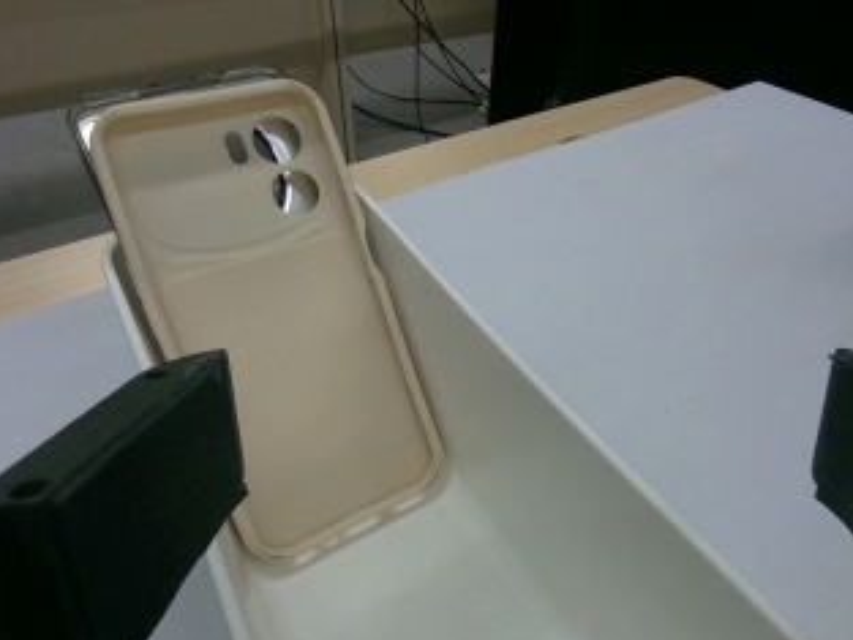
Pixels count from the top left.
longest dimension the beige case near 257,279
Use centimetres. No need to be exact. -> 17 cm end to end.
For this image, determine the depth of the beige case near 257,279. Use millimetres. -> It's roughly 221 mm from the lens.
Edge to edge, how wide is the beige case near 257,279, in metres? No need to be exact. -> Something like 0.08 m.
